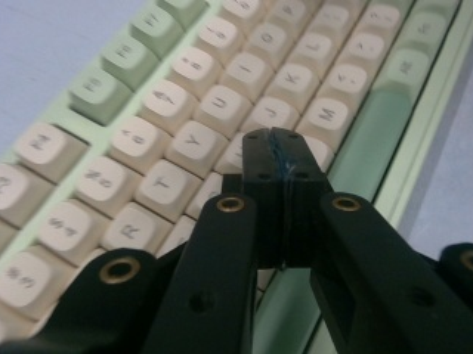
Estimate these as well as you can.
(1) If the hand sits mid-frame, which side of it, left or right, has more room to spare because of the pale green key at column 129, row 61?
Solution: right
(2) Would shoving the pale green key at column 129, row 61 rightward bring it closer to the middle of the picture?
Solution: yes
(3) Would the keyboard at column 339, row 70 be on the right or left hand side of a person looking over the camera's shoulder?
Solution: right
